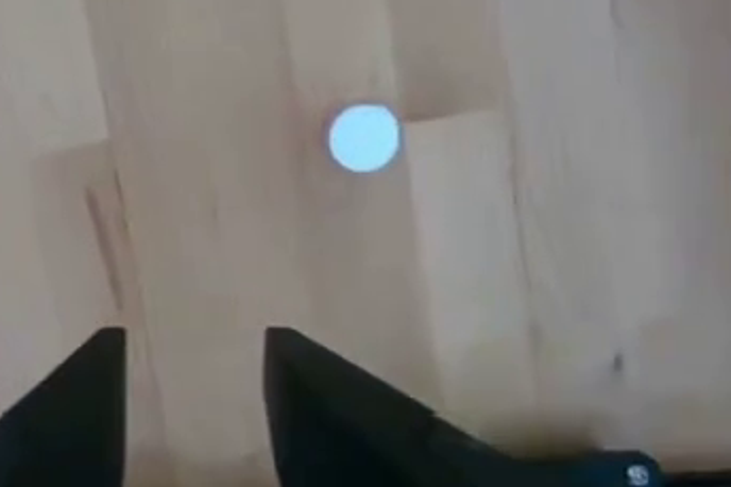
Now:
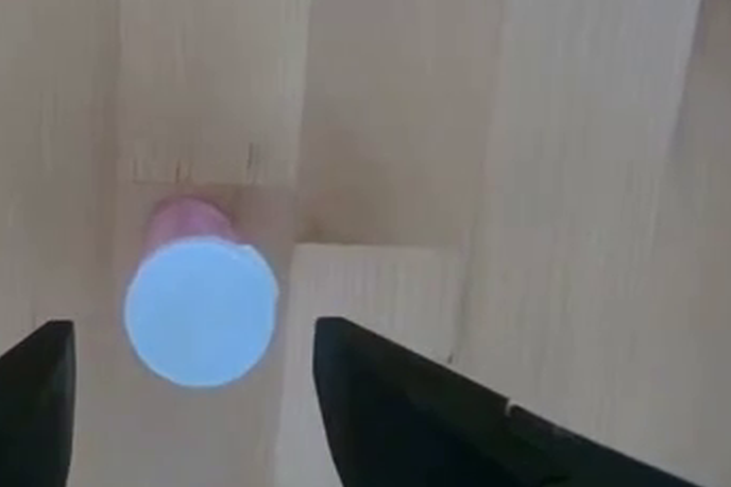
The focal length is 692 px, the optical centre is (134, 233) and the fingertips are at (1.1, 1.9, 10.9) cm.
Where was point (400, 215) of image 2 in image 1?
[462, 98]
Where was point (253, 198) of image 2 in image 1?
[376, 104]
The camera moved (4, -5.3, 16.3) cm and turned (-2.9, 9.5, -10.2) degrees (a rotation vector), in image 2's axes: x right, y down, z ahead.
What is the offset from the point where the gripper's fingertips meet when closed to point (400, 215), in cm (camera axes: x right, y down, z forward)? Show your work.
Same point in image 1: (462, 98)
Lens distortion: small
Corrected for the turn = (462, 98) rotated by (2.9, -9.5, 10.2) degrees = (353, 119)
Parallax in y = 119 − 215 = -96 px
Pixels from centre = 119 − 233 = -114 px
Depth = (focal length × move down − pixels from centre × move ahead) / parallax = (692 × (-5.3) − (-114) × 16.3) / (-96) = (-3667.6 − (-1858.2)) / (-96) = -1809.4 / (-96) = 18.8 cm
Right of the camera = (x − centre x) × depth / focal length = (400 − 134) × 18.8 / 692 = 7.2 cm
Down from the camera = (y − centre y) × depth / focal length = (215 − 233) × 18.8 / 692 = -0.5 cm
From the fingertips = (right, down, depth) − fingertips = (7.2, -0.5, 18.8) − (1.1, 1.9, 10.9) = (6.1, -2.4, 7.9) cm
Between the fingers? no
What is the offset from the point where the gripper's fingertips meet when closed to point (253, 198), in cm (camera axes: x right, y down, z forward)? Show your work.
Same point in image 1: (376, 104)
Lens distortion: small
Corrected for the turn = (376, 104) rotated by (2.9, -9.5, 10.2) degrees = (276, 108)
Parallax in y = 108 − 198 = -90 px
Pixels from centre = 108 − 233 = -125 px
Depth = (focal length × move down − pixels from centre × move ahead) / parallax = (692 × (-5.3) − (-125) × 16.3) / (-90) = (-3667.6 − (-2037.5)) / (-90) = -1630.1 / (-90) = 18.1 cm
Right of the camera = (x − centre x) × depth / focal length = (253 − 134) × 18.1 / 692 = 3.1 cm
Down from the camera = (y − centre y) × depth / focal length = (198 − 233) × 18.1 / 692 = -0.9 cm
From the fingertips = (right, down, depth) − fingertips = (3.1, -0.9, 18.1) − (1.1, 1.9, 10.9) = (2.0, -2.8, 7.2) cm
Between the fingers? no
